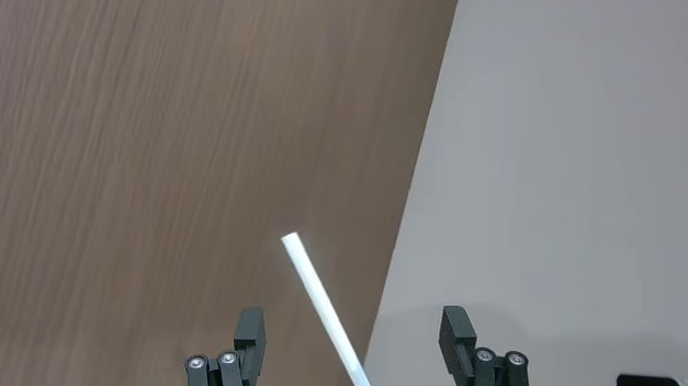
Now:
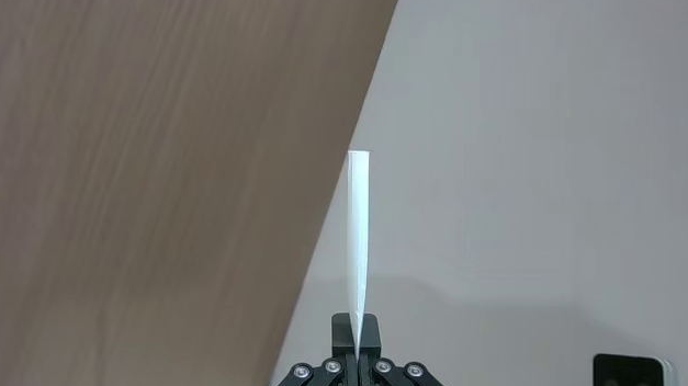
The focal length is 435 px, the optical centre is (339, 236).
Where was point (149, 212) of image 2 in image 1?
[220, 264]
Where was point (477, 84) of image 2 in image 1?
[525, 118]
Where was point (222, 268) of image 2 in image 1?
[289, 305]
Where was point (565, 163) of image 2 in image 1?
[624, 185]
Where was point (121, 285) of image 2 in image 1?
[202, 321]
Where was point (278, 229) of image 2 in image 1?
[341, 269]
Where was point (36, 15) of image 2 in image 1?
[133, 147]
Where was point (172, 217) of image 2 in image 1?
[239, 267]
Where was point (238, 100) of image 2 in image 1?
[287, 169]
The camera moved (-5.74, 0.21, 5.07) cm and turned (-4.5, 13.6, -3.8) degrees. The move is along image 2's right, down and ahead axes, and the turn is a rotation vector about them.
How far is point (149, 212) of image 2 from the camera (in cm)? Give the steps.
Match in image 1: (220, 264)
Lens distortion: small
Corrected for the turn = (220, 264) rotated by (4.5, -13.6, 3.8) degrees = (99, 218)
Disparity in x = 99 - 149 = -50 px
Pixels from centre = 99 - 339 = -240 px
Depth = (focal length * move right - pixels from centre * move ahead) / disparity = (435 * (-5.74) - (-240) * 5.07) / (-50) = (-2496.9 - (-1216.8)) / (-50) = -1280.1 / (-50) = 25.6 cm
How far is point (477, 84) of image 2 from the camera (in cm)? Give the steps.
Match in image 1: (525, 118)
Lens distortion: small
Corrected for the turn = (525, 118) rotated by (4.5, -13.6, 3.8) degrees = (423, 99)
Disparity in x = 423 - 477 = -54 px
Pixels from centre = 423 - 339 = 84 px
Depth = (focal length * move right - pixels from centre * move ahead) / disparity = (435 * (-5.74) - 84 * 5.07) / (-54) = (-2496.9 - 425.88) / (-54) = -2922.78 / (-54) = 54.1 cm
